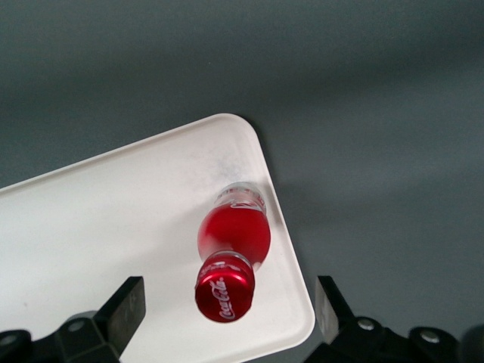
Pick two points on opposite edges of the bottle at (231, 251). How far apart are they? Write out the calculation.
Real size ≈ 4.5 cm
Edge pixels: (199, 250), (266, 254)
Apparent size = sqrt((266 - 199)^2 + (254 - 250)^2) = 67 px
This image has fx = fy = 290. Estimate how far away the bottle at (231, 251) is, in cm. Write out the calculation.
Depth = focal length * real size / apparent size = 290 * 4.5 / 67 = 19.5 cm
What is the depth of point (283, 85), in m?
0.29
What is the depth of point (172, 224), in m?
0.31
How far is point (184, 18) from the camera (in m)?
0.28
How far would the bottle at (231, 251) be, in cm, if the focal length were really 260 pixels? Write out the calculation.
Depth = focal length * real size / apparent size = 260 * 4.5 / 67 = 17.5 cm
